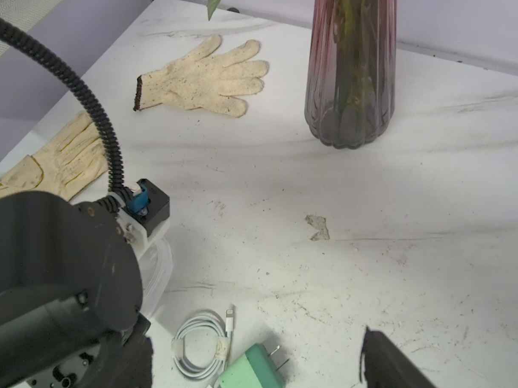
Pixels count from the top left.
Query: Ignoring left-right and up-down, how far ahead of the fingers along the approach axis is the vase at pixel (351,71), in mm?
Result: 229
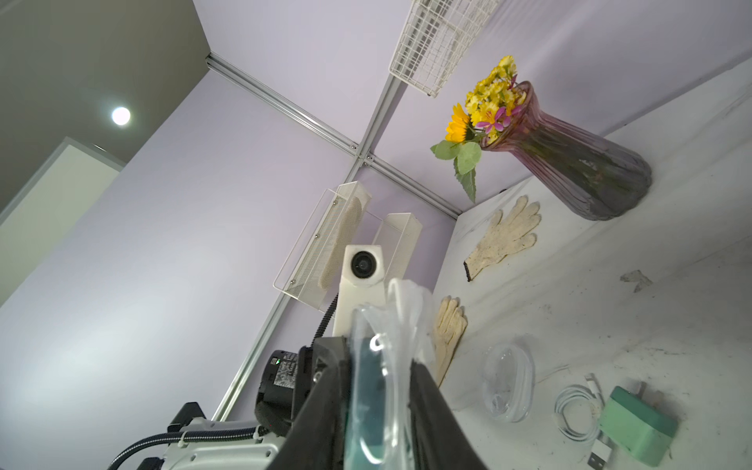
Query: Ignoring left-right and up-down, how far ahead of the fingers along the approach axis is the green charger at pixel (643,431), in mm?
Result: 77
